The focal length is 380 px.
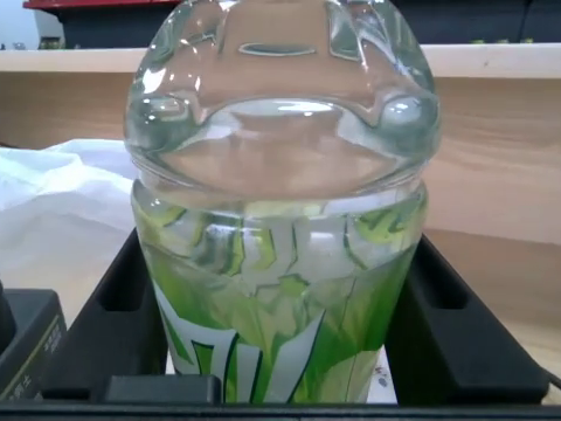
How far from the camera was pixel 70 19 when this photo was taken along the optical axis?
1.994m

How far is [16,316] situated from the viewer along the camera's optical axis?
11.9 centimetres

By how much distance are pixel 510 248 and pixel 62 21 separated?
2.405m

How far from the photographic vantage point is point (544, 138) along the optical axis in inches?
13.97

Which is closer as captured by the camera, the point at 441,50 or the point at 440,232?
the point at 441,50

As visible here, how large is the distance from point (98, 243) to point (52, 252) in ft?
0.093

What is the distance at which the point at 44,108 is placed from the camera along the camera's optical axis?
1.494ft

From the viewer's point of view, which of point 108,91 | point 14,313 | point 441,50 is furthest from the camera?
point 108,91

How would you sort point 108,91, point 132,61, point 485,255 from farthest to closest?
point 108,91
point 485,255
point 132,61

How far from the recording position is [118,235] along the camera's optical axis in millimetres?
235

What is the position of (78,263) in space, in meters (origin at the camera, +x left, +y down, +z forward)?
(0.123, 0.033, 0.223)

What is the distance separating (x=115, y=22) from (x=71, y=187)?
216.1 centimetres

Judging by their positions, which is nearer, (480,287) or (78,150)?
(78,150)

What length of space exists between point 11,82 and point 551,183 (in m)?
0.599

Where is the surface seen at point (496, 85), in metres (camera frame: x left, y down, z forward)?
(-0.184, -0.107, 0.347)

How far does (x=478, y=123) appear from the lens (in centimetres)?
36.3

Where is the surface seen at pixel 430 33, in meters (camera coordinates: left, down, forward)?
(-0.661, -0.786, 1.761)

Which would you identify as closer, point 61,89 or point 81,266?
point 81,266

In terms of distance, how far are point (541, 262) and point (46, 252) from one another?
39.6 cm

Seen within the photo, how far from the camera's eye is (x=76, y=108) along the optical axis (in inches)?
17.55

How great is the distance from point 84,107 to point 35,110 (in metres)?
0.077

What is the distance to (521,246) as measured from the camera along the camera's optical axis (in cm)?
38.7

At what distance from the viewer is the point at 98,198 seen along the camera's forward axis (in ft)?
0.681
